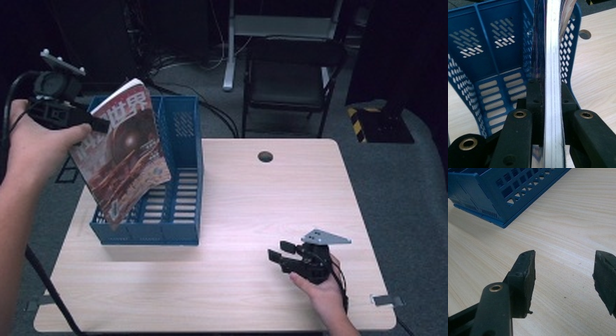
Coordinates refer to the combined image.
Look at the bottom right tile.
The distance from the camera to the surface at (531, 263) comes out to 3.5 inches.
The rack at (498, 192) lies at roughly 9.9 inches from the camera.
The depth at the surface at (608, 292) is 3.0 inches.
